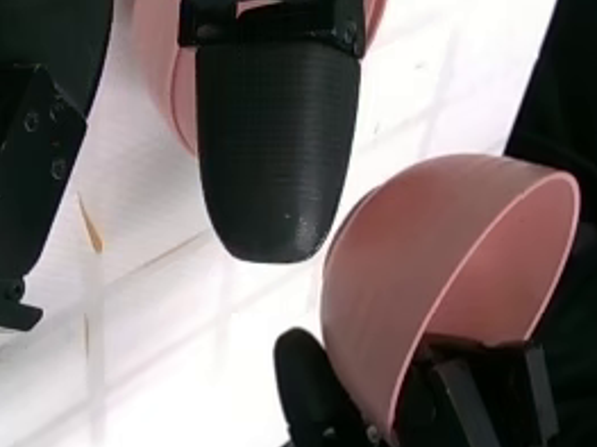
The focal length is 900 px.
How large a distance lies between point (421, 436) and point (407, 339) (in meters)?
0.032

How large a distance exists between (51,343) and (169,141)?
0.420 ft

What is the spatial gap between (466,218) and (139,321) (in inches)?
10.81

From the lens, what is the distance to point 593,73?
100.8 centimetres

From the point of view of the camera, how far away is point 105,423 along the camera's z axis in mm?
568

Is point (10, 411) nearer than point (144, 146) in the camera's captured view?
No

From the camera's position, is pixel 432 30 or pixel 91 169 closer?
pixel 91 169

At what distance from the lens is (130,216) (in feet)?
1.482

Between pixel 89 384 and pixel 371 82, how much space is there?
24.2cm

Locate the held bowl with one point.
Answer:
[448, 271]

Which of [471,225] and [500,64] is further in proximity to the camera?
[500,64]

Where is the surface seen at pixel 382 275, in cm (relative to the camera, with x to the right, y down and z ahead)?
(2.8, 1.7, 30.8)

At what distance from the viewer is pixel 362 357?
309 mm

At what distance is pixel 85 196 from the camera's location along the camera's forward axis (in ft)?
1.367

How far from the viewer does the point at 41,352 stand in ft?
1.552

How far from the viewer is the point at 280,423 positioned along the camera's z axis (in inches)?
30.98

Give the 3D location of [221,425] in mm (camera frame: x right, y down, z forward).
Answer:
(-60, 152, 701)

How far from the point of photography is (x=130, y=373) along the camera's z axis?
1.811ft
